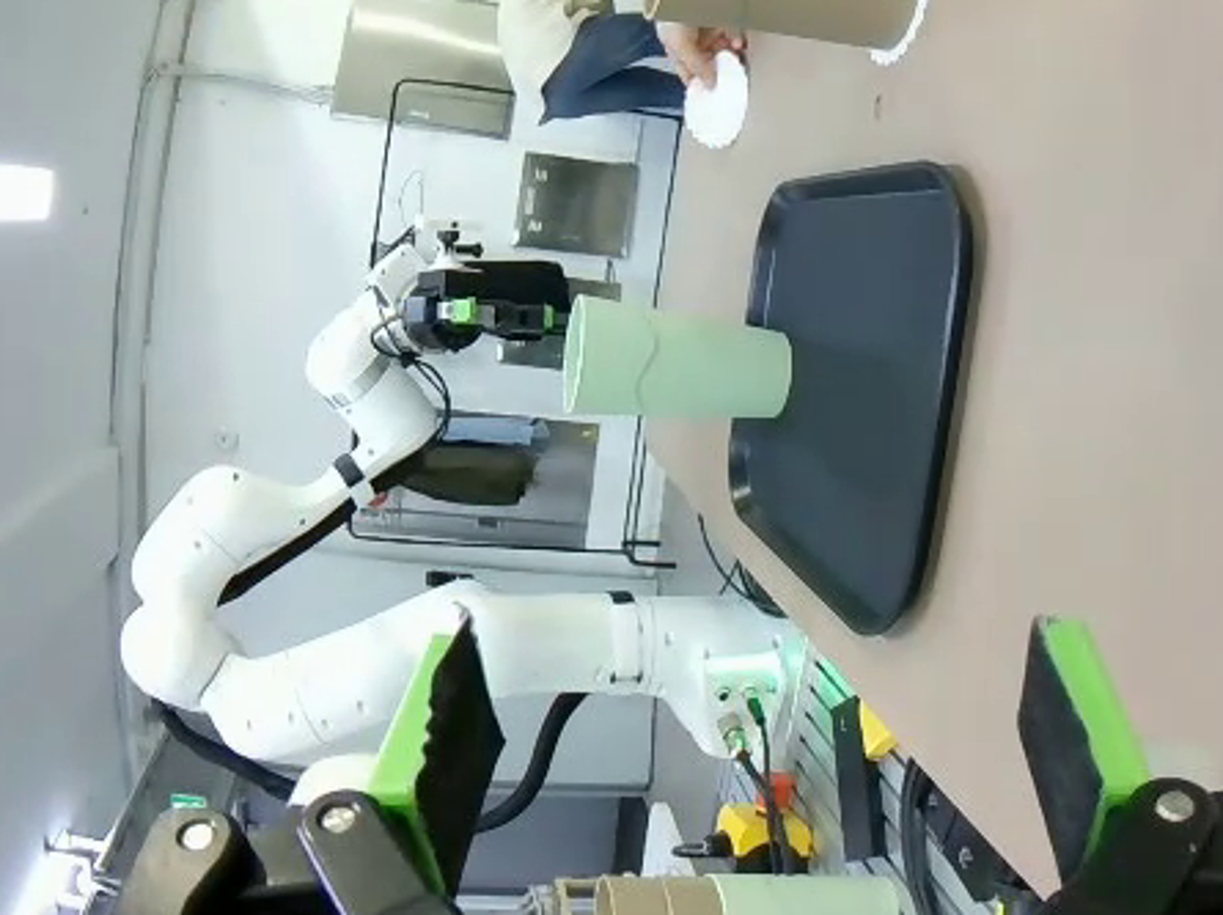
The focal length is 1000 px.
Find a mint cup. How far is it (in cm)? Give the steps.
Position in the image: (636, 361)
Edge pixels: (675, 417), (679, 315)
Size in the image = sqrt((679 - 675)^2 + (417 - 315)^2) = 102 px
Real size: about 7.2 cm
Distance from the camera = focal length * real size / size in the image = 1000 * 7.2 / 102 = 70.6 cm
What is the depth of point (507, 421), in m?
4.219
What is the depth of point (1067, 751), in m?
0.113
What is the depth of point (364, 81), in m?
3.935
